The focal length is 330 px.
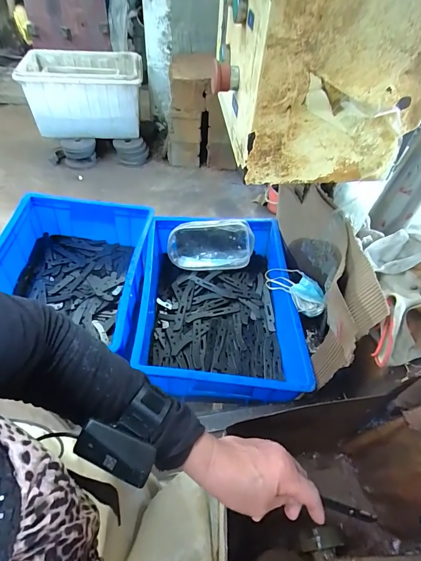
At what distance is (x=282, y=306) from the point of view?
630 mm

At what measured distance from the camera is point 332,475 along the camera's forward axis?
1.796ft

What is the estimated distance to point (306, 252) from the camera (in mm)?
641

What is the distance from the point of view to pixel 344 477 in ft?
1.78

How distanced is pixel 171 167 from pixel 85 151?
52.6 centimetres

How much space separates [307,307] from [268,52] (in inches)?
16.91

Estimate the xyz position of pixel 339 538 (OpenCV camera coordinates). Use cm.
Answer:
(17.5, 35.0, 44.1)

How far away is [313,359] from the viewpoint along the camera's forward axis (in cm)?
55.3

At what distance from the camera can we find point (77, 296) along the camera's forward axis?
70.3cm

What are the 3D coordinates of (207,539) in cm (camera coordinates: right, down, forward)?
(-0.4, 33.0, 41.3)

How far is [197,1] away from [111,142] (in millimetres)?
888

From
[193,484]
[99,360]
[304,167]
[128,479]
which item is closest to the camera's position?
[128,479]

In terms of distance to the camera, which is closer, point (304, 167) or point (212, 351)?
point (304, 167)

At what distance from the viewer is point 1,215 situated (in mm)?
1848

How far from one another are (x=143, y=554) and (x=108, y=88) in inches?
80.33

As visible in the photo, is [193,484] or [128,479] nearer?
[128,479]

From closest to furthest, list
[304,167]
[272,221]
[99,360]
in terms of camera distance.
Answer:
[99,360], [304,167], [272,221]

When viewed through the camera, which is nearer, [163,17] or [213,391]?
[213,391]

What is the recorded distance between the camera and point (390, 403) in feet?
1.55

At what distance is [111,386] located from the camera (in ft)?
1.03

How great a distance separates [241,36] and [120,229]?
0.54 meters

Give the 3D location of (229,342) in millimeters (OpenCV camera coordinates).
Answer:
(40, 128, 675)

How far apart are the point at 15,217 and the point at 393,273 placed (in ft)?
2.38
